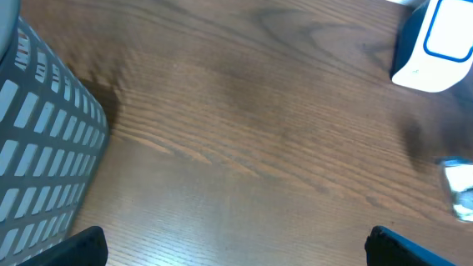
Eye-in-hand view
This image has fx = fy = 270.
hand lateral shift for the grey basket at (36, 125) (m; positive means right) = -0.151
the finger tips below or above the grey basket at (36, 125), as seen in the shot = below
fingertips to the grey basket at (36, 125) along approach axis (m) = 0.121
